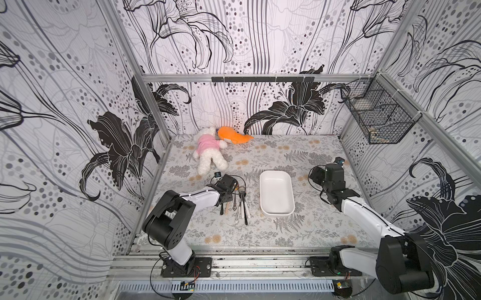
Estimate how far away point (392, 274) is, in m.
0.412
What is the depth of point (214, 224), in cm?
87.3
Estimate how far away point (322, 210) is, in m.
0.908
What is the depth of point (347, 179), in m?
1.024
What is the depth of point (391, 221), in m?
0.853
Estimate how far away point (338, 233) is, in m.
0.840
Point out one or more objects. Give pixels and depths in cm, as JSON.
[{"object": "white rectangular storage box", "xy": [276, 197], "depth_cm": 94.4}, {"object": "black spoon", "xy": [244, 212], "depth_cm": 90.0}, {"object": "orange plush toy", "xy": [227, 133], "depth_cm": 116.9}, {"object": "white plush bear pink shirt", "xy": [208, 148], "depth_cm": 104.9}]
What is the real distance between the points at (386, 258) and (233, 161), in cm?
82.7
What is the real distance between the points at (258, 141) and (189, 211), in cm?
81.0
